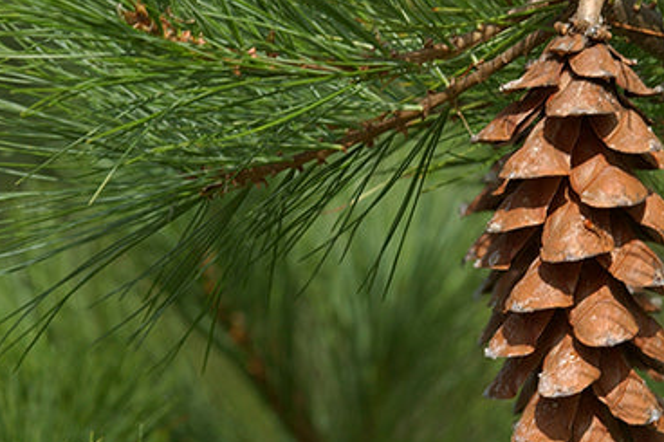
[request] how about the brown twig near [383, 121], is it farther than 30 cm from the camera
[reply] Yes.
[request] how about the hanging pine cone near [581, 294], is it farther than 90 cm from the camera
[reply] No.
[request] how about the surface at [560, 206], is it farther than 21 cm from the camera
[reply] Yes.
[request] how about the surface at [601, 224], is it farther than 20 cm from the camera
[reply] Yes.
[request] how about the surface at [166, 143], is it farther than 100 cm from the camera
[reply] No.
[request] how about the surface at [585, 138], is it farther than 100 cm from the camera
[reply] No.
